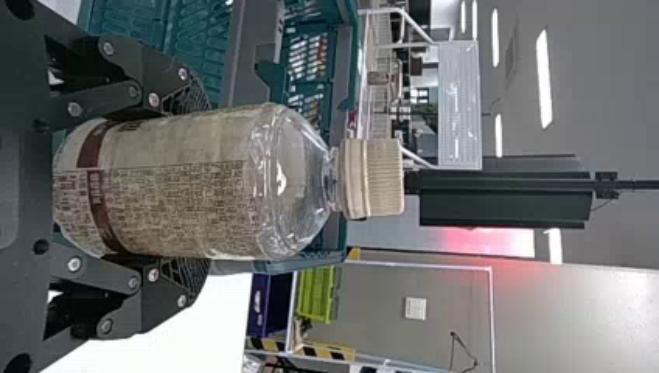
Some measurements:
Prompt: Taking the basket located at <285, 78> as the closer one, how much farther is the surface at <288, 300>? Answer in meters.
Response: That's about 1.78 meters.

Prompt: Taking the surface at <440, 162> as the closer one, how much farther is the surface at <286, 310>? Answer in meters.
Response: That's about 0.49 meters.

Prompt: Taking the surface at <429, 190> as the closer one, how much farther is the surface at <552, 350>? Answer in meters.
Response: That's about 0.36 meters.

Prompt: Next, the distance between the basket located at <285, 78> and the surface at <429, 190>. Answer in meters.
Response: It comes to 1.34 meters.

